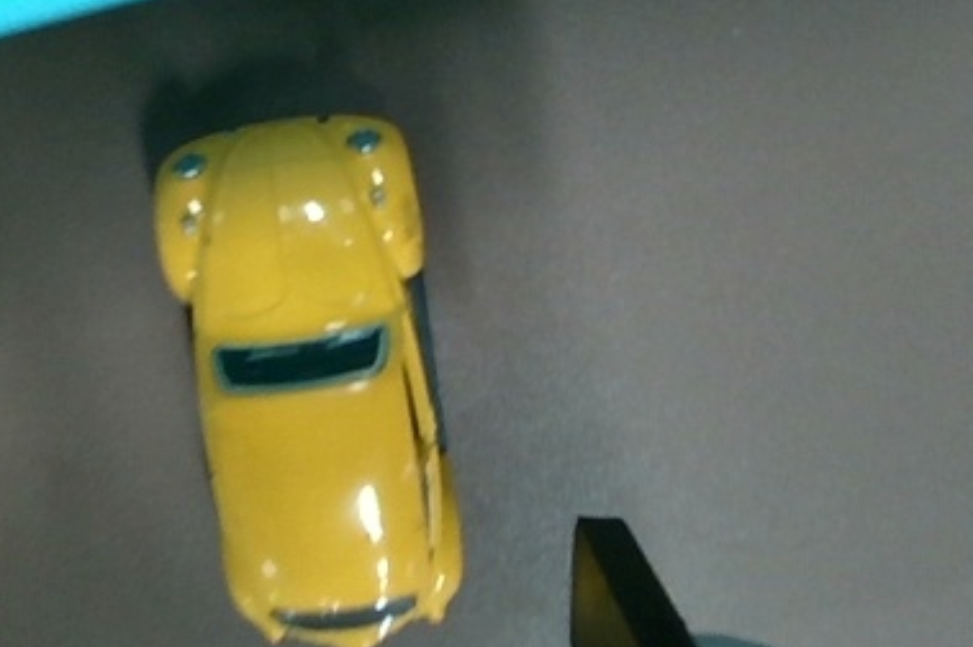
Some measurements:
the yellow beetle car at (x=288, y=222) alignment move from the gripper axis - right: 1 mm, up: 57 mm
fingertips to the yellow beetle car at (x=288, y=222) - 58 mm
